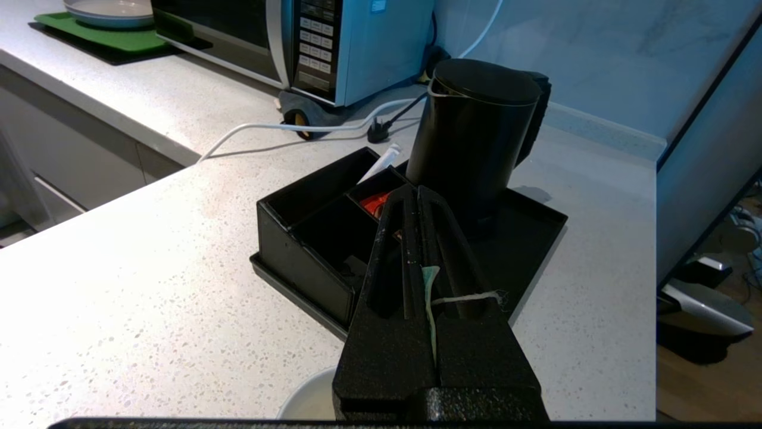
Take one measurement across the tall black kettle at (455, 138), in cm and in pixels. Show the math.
Real size ≈ 12.8 cm
Endpoints: (419, 126), (521, 160)
Size in pixels = √((521 − 419)² + (160 − 126)²) = 108 px
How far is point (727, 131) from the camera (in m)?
0.707
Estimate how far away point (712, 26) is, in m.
0.656
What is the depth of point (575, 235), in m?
0.547
